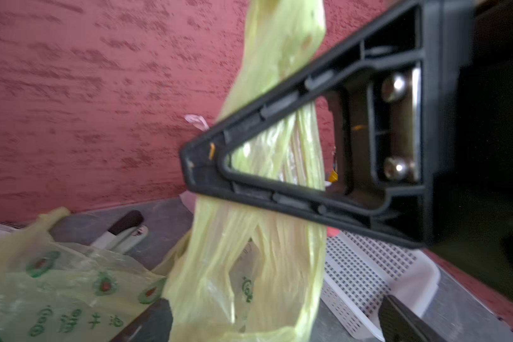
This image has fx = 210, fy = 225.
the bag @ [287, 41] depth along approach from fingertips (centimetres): 0.8
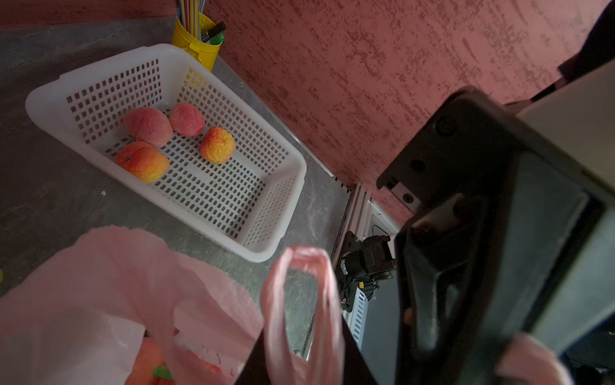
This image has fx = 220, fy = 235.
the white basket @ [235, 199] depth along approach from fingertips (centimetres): 34.4
